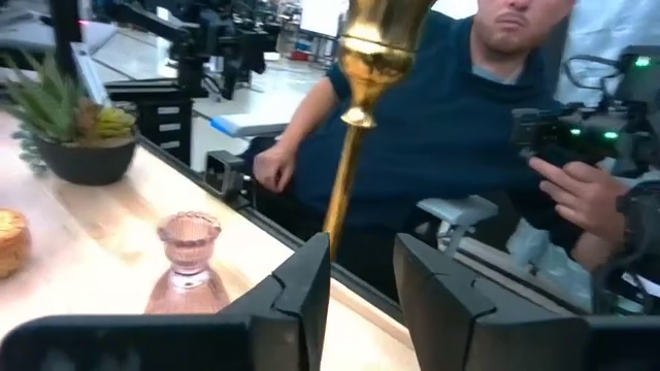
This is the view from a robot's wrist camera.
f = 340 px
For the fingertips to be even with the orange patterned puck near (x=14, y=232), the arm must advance 12.4 cm.
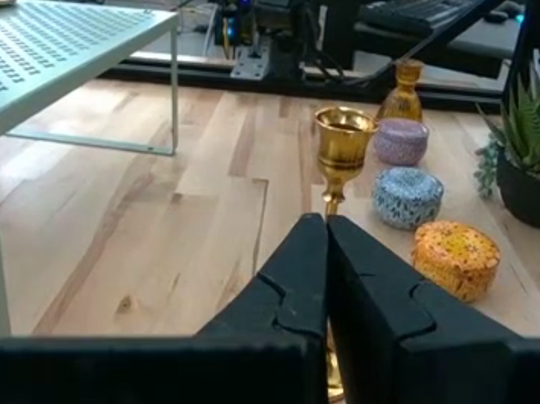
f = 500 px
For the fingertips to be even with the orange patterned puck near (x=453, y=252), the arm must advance 21.9 cm.
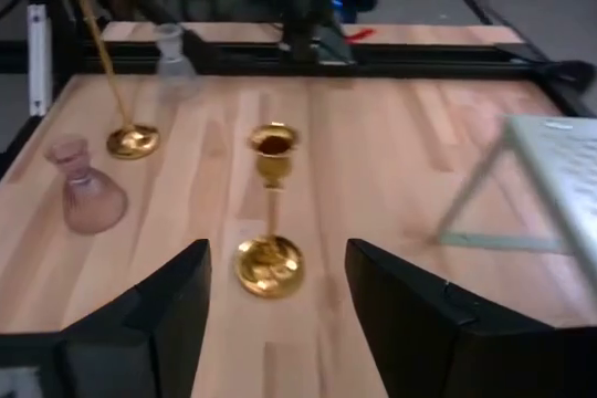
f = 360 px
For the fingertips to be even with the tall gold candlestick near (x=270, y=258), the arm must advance 20.5 cm.
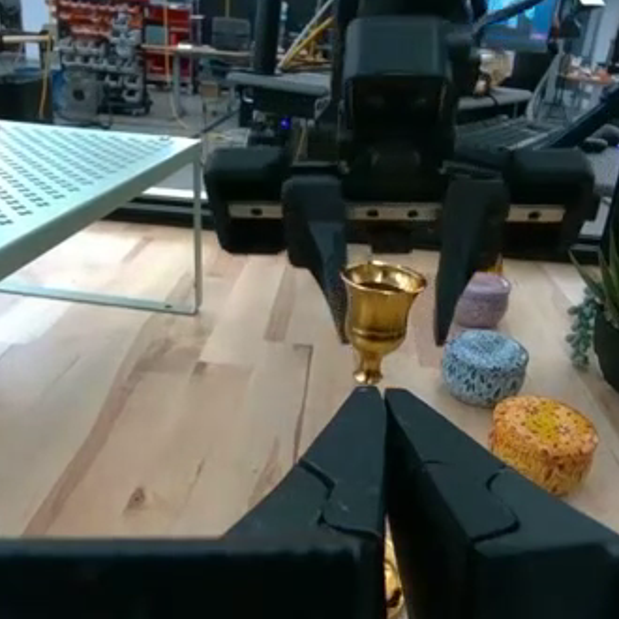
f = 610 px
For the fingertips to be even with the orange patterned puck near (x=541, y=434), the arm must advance 21.9 cm.
